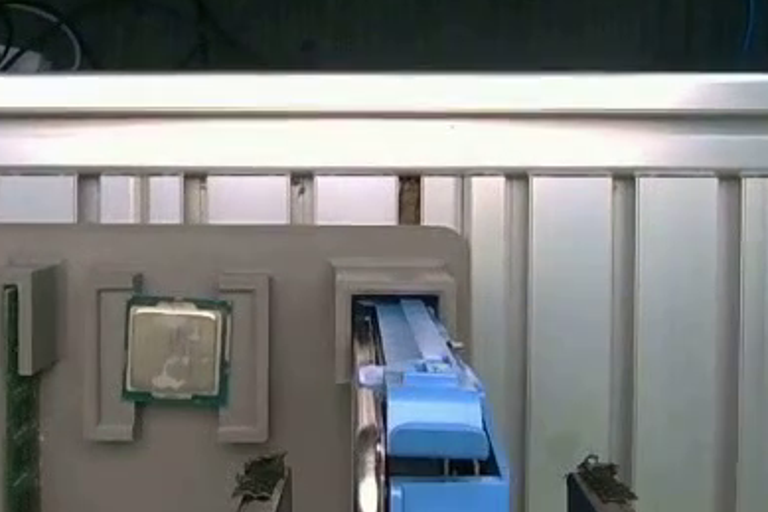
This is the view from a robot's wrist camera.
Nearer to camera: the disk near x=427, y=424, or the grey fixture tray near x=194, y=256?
the disk
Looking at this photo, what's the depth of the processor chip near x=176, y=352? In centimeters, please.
27.0 centimeters
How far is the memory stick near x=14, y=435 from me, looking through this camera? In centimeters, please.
26.3 centimeters
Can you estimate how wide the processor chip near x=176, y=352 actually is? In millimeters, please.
36 millimeters
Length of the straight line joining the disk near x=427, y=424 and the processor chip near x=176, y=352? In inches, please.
6.1 inches
